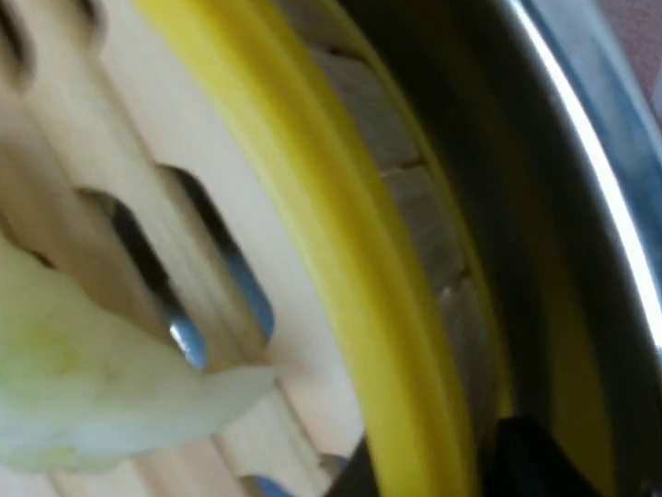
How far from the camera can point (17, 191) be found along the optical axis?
0.377 ft

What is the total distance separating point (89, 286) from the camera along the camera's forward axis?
114 millimetres

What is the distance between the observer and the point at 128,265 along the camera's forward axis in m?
0.113

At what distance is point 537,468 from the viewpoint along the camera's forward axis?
0.087 metres

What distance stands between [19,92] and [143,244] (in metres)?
0.025

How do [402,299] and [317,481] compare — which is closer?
[402,299]

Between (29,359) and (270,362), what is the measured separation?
0.030 meters

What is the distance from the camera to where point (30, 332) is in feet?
0.364

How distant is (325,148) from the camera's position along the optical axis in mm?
74

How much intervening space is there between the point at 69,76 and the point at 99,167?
0.038 ft

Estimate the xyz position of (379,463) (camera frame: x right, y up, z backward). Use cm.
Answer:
(0.4, -2.0, -7.6)

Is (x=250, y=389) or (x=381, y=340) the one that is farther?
(x=250, y=389)

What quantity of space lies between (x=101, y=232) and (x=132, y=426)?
0.026 meters

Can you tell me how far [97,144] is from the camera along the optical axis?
109mm

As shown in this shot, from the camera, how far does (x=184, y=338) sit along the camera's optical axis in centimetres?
11.2

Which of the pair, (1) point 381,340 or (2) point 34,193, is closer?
(1) point 381,340

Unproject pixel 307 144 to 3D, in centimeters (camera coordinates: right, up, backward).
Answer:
(-0.2, 0.9, -7.4)

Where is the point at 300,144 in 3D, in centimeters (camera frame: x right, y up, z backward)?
(-0.3, 0.9, -7.3)

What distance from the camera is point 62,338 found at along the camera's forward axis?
0.364ft
